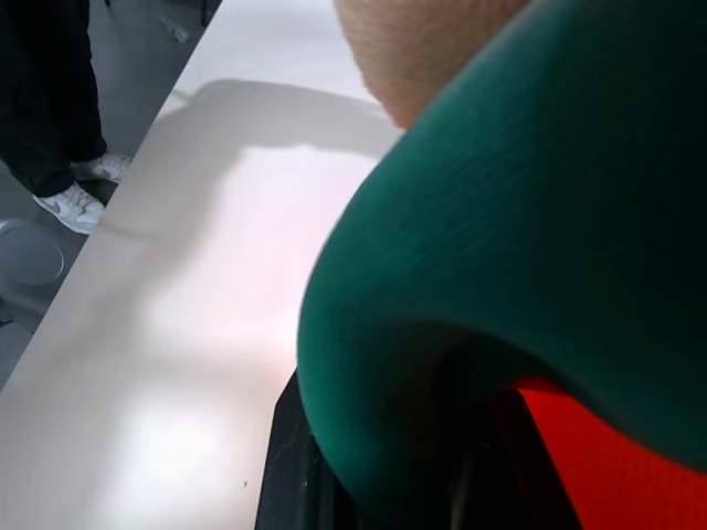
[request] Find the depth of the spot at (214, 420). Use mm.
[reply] 221 mm.
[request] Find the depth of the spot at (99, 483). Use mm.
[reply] 200 mm.
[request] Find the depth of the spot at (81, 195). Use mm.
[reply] 956 mm.
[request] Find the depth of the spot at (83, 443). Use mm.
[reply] 209 mm.
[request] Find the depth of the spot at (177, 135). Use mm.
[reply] 345 mm.
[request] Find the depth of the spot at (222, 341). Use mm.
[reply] 247 mm.
